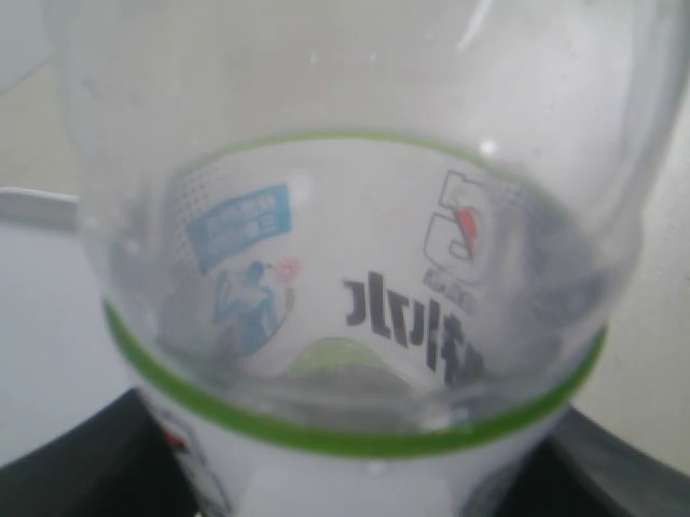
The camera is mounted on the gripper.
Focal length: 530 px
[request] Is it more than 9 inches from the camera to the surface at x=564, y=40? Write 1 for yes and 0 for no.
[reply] 1
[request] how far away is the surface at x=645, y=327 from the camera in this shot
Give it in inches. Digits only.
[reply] 8.8
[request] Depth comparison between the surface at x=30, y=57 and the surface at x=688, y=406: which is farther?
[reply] surface at x=30, y=57
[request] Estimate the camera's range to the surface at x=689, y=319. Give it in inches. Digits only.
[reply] 8.8
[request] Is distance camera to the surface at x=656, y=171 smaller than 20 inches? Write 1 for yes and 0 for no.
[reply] 1
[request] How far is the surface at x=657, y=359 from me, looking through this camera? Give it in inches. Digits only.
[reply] 8.4
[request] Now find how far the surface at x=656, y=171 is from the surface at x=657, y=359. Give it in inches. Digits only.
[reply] 4.7
